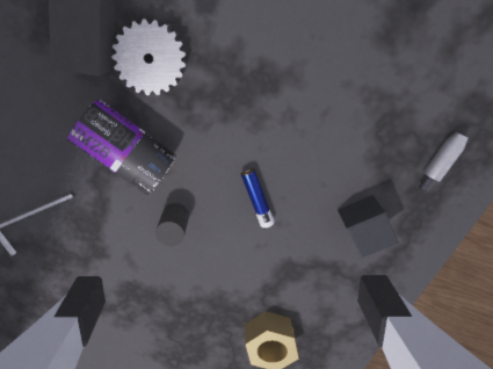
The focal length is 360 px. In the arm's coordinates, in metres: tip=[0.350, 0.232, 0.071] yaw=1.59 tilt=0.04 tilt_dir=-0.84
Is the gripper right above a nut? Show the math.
Nut: at (270, 349)
Going straight down, the gripper lands at: (234, 150)
Gap right in the picture: about 0.029 m
Gap up in the picture: about -0.176 m
Picture right, in the arm's axes = (cos(yaw), sin(yaw)) = (cos(1.59), sin(1.59)) = (-0.019, 1.000)
Picture up, in the arm's axes = (-sin(yaw), cos(yaw)) = (-1.000, -0.019)
Move = gap right * picture right + gap up * picture up = 0.029 * (-0.019, 1.000) + (-0.176) * (-1.000, -0.019) = (0.175, 0.032) m
Target = tip + move = (0.350, 0.232) + (0.175, 0.032) = (0.525, 0.264) m
Length of the move = sqrt(0.175^2 + 0.032^2) = 0.178 m
Lined up (within 0.02 m)? 0.178 >= 0.02, so no
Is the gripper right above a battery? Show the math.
Battery: at (258, 197)
Going straight down, the gripper lands at: (234, 150)
Gap right in the picture: about 0.016 m
Gap up in the picture: about -0.031 m
Picture right, in the arm's axes = (cos(yaw), sin(yaw)) = (cos(1.59), sin(1.59)) = (-0.019, 1.000)
Picture up, in the arm's axes = (-sin(yaw), cos(yaw)) = (-1.000, -0.019)
Move = gap right * picture right + gap up * picture up = 0.016 * (-0.019, 1.000) + (-0.031) * (-1.000, -0.019) = (0.031, 0.017) m
Target = tip + move = (0.350, 0.232) + (0.031, 0.017) = (0.381, 0.249) m
Length of the move = sqrt(0.031^2 + 0.017^2) = 0.035 m
Lined up (within 0.02 m)? 0.035 >= 0.02, so no
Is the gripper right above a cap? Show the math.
Cap: at (172, 224)
Going straight down, the gripper lands at: (234, 150)
Gap right in the picture: about -0.042 m
Gap up in the picture: about -0.043 m
Picture right, in the arm's axes = (cos(yaw), sin(yaw)) = (cos(1.59), sin(1.59)) = (-0.019, 1.000)
Picture up, in the arm's axes = (-sin(yaw), cos(yaw)) = (-1.000, -0.019)
Move = gap right * picture right + gap up * picture up = -0.042 * (-0.019, 1.000) + (-0.043) * (-1.000, -0.019) = (0.044, -0.041) m
Target = tip + move = (0.350, 0.232) + (0.044, -0.041) = (0.394, 0.191) m
Length of the move = sqrt(0.044^2 + (-0.041)^2) = 0.060 m
Lined up (within 0.02 m)? 0.060 >= 0.02, so no
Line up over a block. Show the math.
Block: at (368, 226)
Going straight down, the gripper lands at: (234, 150)
Gap right in the picture: about 0.087 m
Gap up in the picture: about -0.044 m
Picture right, in the arm's axes = (cos(yaw), sin(yaw)) = (cos(1.59), sin(1.59)) = (-0.019, 1.000)
Picture up, in the arm's axes = (-sin(yaw), cos(yaw)) = (-1.000, -0.019)
Move = gap right * picture right + gap up * picture up = 0.087 * (-0.019, 1.000) + (-0.044) * (-1.000, -0.019) = (0.042, 0.088) m
Target = tip + move = (0.350, 0.232) + (0.042, 0.088) = (0.392, 0.320) m
Length of the move = sqrt(0.042^2 + 0.088^2) = 0.098 m
Already lined up (within 0.02 m)? 0.098 >= 0.02, so no
